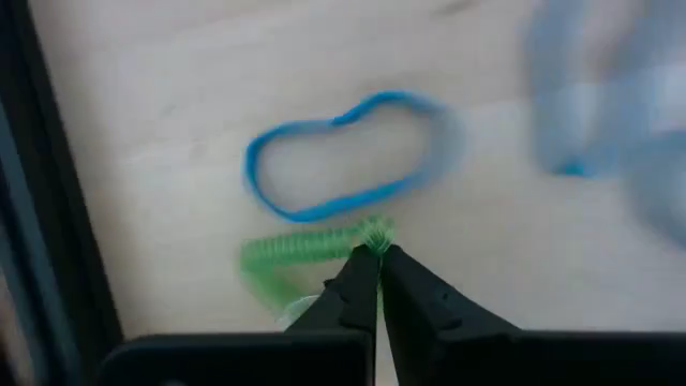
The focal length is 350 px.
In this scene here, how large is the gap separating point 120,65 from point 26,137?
4.1 centimetres

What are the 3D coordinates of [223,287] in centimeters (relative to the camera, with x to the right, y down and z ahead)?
(-4.7, 3.5, 13.3)

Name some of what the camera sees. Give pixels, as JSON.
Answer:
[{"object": "green coil ring", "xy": [284, 255]}, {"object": "blue ring", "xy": [341, 152]}]

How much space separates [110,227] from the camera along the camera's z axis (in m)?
0.133

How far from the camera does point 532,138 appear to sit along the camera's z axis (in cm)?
11.9

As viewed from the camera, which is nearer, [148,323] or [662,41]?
[662,41]

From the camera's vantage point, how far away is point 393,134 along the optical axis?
12.2 cm

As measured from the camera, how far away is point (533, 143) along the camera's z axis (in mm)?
119

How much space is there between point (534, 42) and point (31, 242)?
18.5 cm

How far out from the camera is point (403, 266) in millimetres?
88

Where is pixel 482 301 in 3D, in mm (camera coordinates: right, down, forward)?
(50, 39, 127)

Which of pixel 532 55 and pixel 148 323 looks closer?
pixel 532 55

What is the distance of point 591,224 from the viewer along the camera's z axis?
121 millimetres

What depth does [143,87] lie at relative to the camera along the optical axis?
126mm

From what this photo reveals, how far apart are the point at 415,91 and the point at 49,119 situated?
0.134 meters

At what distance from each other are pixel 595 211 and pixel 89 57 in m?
0.190

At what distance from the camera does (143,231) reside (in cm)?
13.2
